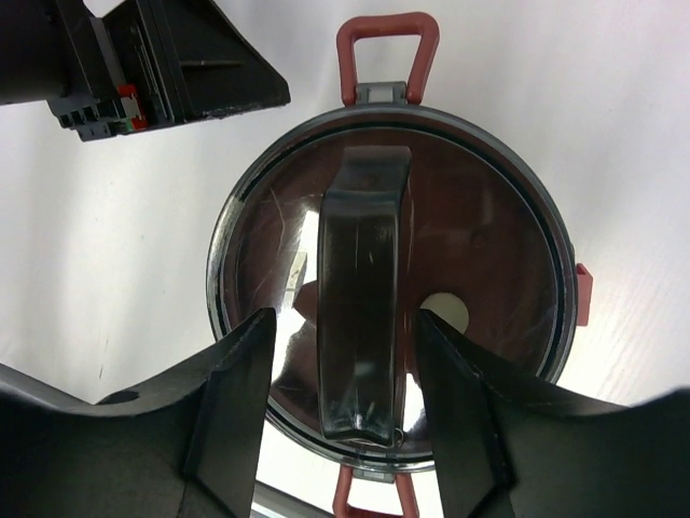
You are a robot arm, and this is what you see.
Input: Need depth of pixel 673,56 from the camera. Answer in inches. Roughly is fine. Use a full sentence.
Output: Pixel 673,56 appears at a camera distance of 11 in.
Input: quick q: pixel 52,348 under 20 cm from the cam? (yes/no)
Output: No.
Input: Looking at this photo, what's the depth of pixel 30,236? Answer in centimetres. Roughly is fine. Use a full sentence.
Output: The distance between the lens and pixel 30,236 is 42 cm.
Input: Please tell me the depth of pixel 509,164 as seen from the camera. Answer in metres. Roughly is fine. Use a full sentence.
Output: Pixel 509,164 appears at a camera distance of 0.15 m.
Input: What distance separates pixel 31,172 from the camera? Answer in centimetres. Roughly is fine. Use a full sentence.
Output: The camera sees pixel 31,172 at a depth of 40 cm.
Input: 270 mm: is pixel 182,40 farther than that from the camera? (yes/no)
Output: No.
